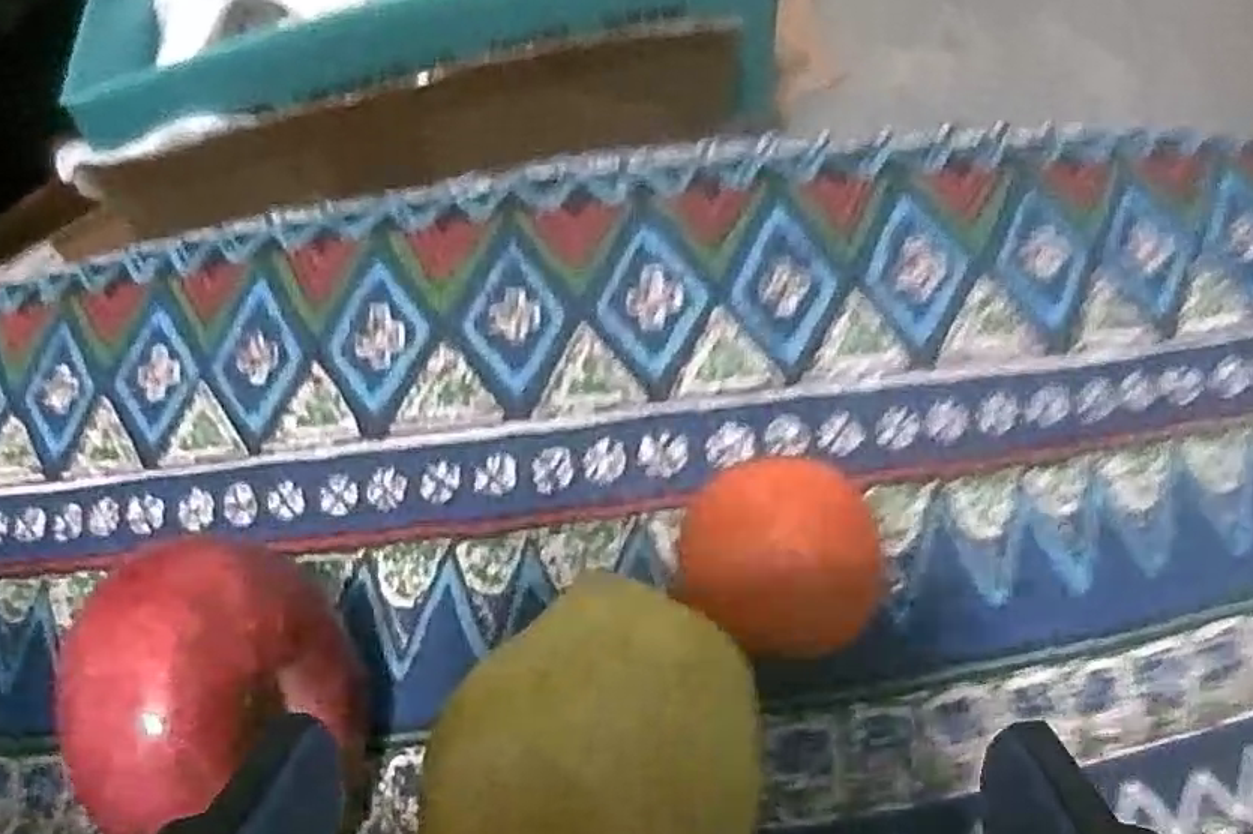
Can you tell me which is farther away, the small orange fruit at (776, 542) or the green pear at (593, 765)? small orange fruit
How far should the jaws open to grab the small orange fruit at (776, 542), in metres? 0.041
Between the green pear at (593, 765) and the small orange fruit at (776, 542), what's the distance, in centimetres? 5.9
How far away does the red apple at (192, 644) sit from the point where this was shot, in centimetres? 15.1
